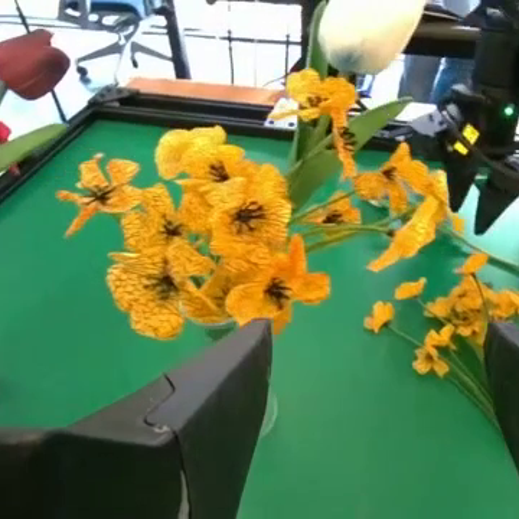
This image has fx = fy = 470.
How far away does the maroon bud at (29,64) sit from the point where this was shot?
A: 55.8 cm
B: 29.7 cm
Answer: B
how wide the maroon bud at (29,64) is?
A: 2.5 cm
B: 8.6 cm
C: 3.8 cm
D: 5.7 cm
Answer: C
